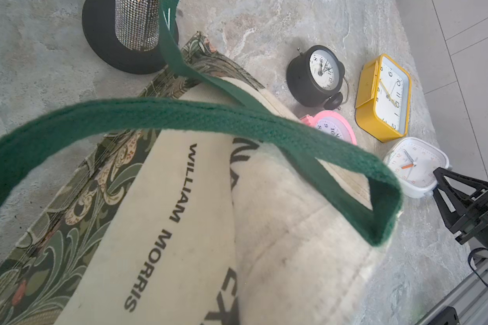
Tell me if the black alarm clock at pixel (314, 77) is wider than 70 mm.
yes
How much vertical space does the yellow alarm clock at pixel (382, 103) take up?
40 mm
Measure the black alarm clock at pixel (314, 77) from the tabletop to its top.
42 mm
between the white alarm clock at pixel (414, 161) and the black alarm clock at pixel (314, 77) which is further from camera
the white alarm clock
